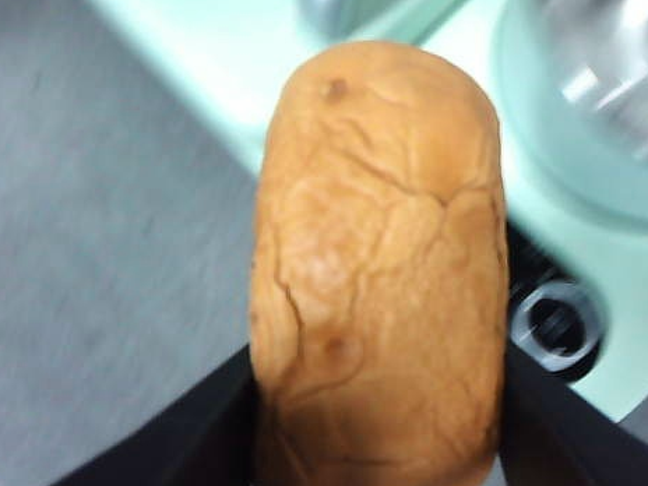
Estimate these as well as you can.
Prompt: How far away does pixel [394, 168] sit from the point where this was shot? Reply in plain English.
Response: The range from the camera to pixel [394, 168] is 10.6 cm.

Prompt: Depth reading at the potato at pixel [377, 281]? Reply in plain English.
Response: The distance between the camera and the potato at pixel [377, 281] comes out to 10.1 cm.

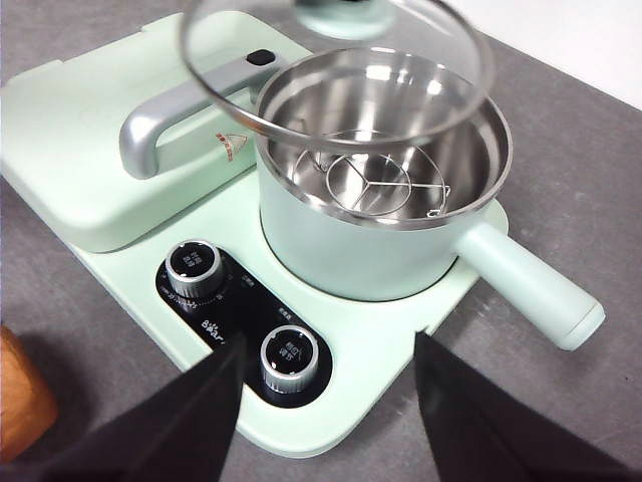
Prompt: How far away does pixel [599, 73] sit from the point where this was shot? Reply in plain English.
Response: The range from the camera to pixel [599, 73] is 56.9 cm.

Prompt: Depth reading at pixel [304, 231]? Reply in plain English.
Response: The distance between the camera and pixel [304, 231] comes out to 26.1 cm.

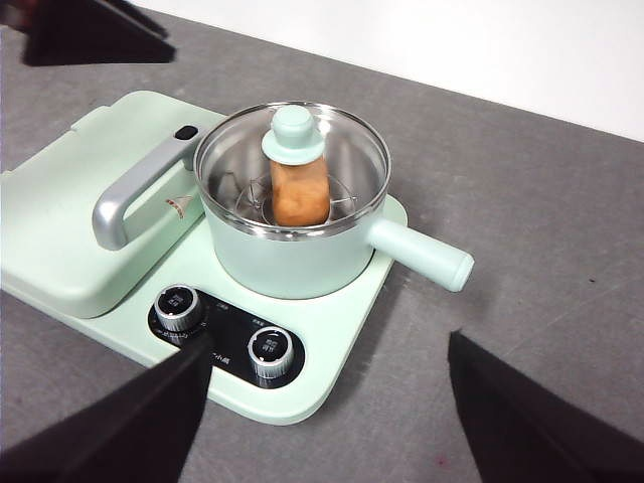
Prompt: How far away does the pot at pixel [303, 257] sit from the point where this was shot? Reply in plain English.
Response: The range from the camera to the pot at pixel [303, 257] is 34.3 cm.

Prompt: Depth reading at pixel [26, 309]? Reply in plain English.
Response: The distance between the camera and pixel [26, 309] comes out to 43.3 cm.

